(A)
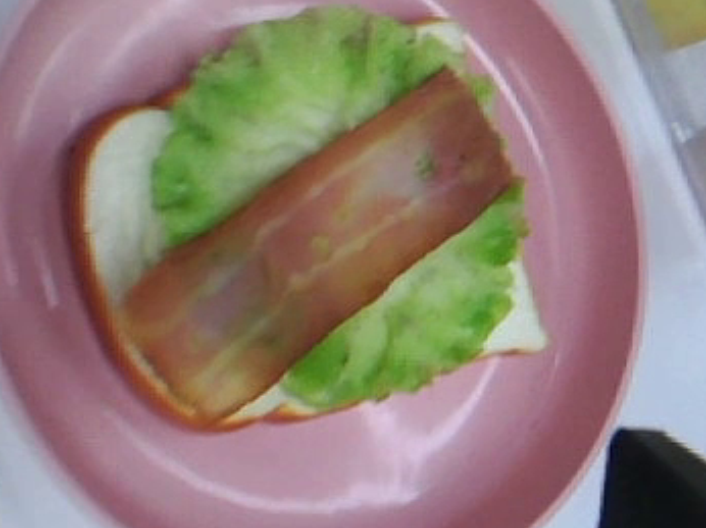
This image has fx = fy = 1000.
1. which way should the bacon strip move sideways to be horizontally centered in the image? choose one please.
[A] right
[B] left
[A] right
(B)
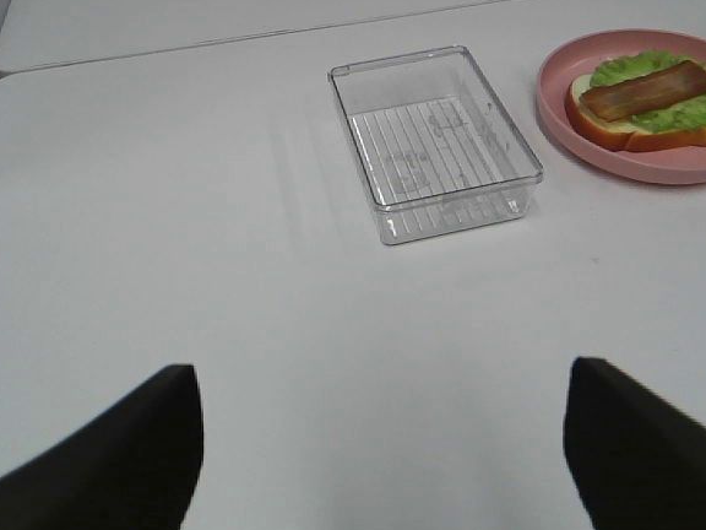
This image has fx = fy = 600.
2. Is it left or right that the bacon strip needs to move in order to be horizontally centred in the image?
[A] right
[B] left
[B] left
